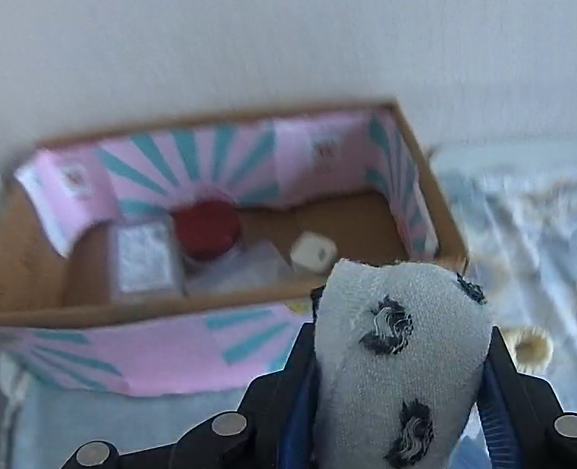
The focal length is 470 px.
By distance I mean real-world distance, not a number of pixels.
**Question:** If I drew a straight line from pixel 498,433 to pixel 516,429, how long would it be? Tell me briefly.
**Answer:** Close to 0.012 meters.

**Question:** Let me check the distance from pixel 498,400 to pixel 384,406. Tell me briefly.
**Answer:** Just about 0.025 meters.

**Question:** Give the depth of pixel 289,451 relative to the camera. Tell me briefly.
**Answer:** The depth is 0.082 meters.

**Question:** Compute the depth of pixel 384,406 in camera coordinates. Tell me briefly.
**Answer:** Its depth is about 0.095 meters.

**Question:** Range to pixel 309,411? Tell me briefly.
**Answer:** Somewhere near 0.101 meters.

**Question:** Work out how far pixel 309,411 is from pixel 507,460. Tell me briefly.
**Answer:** roughly 0.045 meters

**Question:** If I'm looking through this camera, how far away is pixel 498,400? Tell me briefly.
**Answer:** It's roughly 0.087 meters from the lens.

